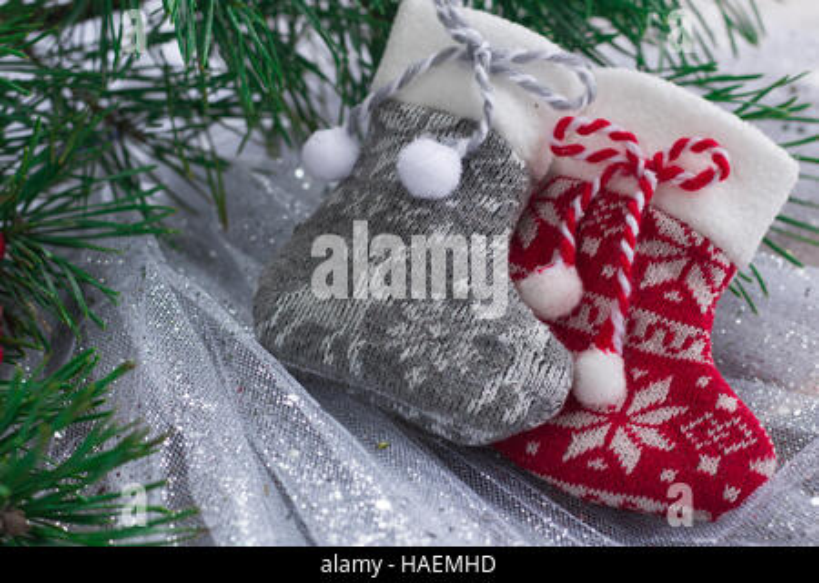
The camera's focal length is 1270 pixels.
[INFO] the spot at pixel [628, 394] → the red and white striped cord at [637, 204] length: 2 in
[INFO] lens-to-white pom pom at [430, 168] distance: 15 in
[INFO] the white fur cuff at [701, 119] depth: 15 in
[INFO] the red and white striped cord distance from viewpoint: 15 in
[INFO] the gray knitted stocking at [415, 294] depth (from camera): 15 in
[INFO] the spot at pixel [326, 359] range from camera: 15 in
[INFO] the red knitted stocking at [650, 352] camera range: 15 in
